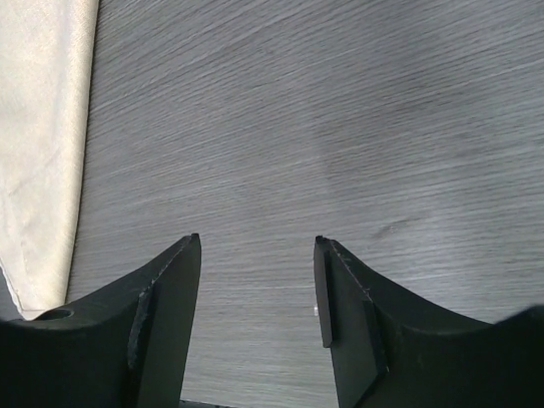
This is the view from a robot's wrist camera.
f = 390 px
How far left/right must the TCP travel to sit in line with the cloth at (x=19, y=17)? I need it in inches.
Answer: 8.1 in to the left.
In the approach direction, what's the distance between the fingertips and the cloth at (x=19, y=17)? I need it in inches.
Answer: 9.7 in.
